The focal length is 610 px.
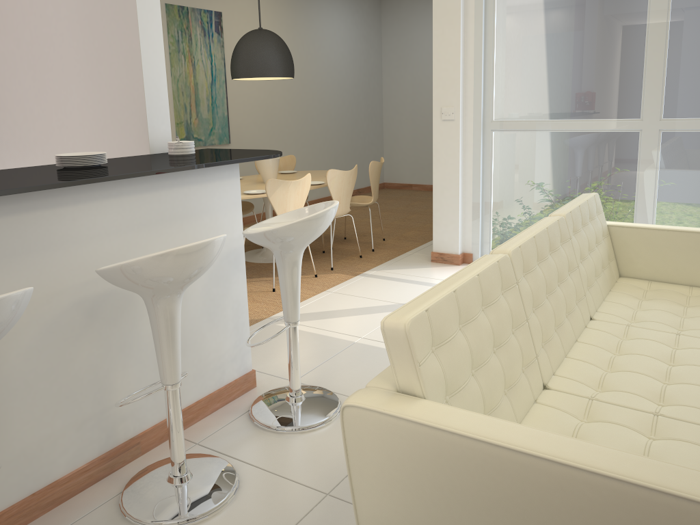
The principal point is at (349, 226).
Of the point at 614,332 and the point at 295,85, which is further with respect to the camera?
the point at 295,85

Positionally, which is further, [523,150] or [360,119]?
[360,119]

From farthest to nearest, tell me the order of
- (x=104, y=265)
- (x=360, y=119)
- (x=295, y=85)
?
(x=360, y=119), (x=295, y=85), (x=104, y=265)

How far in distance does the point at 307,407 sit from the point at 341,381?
0.39 meters

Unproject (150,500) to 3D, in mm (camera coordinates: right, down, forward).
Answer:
(-732, 1003, 2215)

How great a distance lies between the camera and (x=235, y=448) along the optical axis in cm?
262

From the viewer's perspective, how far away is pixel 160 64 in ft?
10.8

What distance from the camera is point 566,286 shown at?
2.56 metres

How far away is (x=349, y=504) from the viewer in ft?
7.32

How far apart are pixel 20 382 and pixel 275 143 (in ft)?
20.0

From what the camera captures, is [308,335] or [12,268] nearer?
[12,268]

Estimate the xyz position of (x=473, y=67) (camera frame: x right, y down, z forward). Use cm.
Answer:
(105, -135, 514)

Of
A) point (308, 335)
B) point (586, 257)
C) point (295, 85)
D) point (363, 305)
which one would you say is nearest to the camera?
point (586, 257)

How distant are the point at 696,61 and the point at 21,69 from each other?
456cm

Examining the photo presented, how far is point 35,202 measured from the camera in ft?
6.92

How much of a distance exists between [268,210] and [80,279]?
3.66 metres

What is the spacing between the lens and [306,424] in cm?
275

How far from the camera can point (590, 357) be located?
7.77 feet

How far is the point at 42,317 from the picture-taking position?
7.10 feet

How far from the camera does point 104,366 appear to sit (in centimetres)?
240

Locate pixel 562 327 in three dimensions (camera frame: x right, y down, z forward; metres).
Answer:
(0.85, 0.40, 2.42)

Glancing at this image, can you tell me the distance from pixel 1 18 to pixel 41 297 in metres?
2.50

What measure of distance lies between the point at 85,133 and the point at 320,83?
5511 mm
